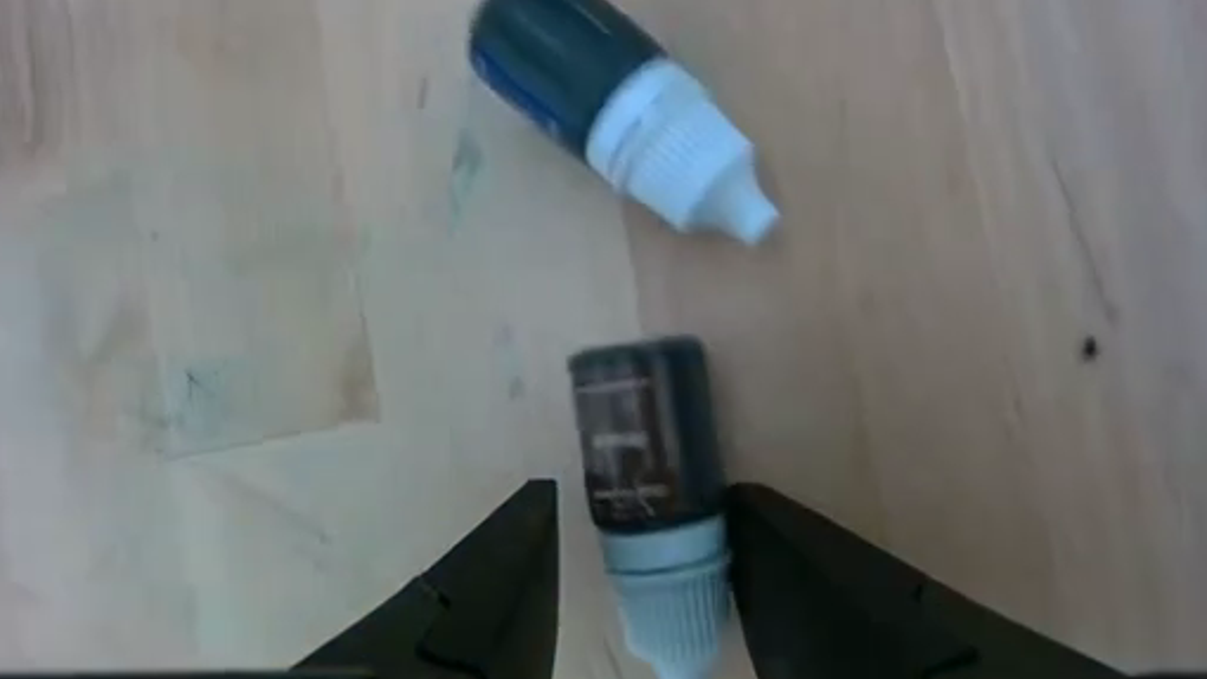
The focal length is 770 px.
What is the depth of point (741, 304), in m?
0.10
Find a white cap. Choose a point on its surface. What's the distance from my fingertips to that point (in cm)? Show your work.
Where the fingertips would meet: pixel (643, 505), depth ≈ 11.0 cm
White cap: pixel (668, 150), depth ≈ 9.2 cm
Ahead = object depth − fingertip depth = 9.2 − 11.0 = -1.8 cm
Right of the fingertips ≈ 0.2 cm
Down from the fingertips ≈ -4.6 cm
Total distance = √(ahead² + right² + down²) = √((-1.8)² + 0.2² + (-4.6)²) = 4.9 cm
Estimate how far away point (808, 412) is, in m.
0.10
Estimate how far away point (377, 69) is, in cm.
11.6
